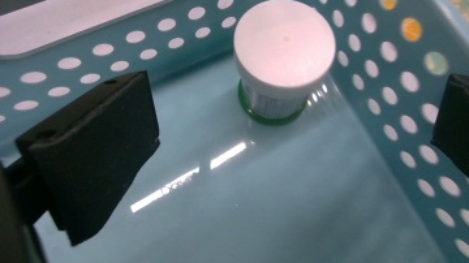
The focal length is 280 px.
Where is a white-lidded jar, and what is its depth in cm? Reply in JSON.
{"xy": [284, 39], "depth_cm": 11.2}
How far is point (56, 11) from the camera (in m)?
0.170
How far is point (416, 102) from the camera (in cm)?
11.5
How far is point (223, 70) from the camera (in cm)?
16.5
